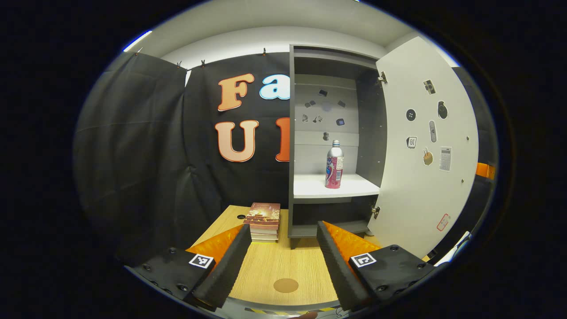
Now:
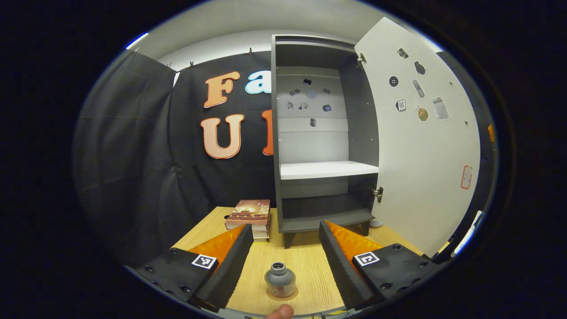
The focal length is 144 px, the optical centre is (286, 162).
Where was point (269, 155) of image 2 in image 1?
[281, 162]
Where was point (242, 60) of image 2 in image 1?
[256, 61]
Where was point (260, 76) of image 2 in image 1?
[275, 80]
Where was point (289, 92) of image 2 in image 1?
[304, 104]
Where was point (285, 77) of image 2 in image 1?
[300, 86]
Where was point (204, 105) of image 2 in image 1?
[218, 108]
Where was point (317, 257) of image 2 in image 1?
[317, 258]
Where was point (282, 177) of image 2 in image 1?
[294, 194]
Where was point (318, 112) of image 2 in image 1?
[331, 126]
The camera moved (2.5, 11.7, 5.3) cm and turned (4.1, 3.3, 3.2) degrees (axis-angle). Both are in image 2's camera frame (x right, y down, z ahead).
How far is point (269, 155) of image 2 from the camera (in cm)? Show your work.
Same point in image 1: (281, 162)
Lens distortion: small
Corrected for the turn = (281, 162) rotated by (-4.1, -3.3, -3.2) degrees = (273, 173)
Parallax in y = 173 - 155 = 18 px
Pixels from centre = 173 - 162 = 11 px
Depth = (focal length · move down - pixels from centre · move ahead) / parallax = (144 · 11.7 - 11 · 5.3) / 18 = (1684.8 - 58.3) / 18 = 1626.5 / 18 = 90.4 cm
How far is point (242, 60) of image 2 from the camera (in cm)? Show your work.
Same point in image 1: (256, 61)
Lens distortion: too large to triangulate
Depth by eye ≈ 84.0 cm
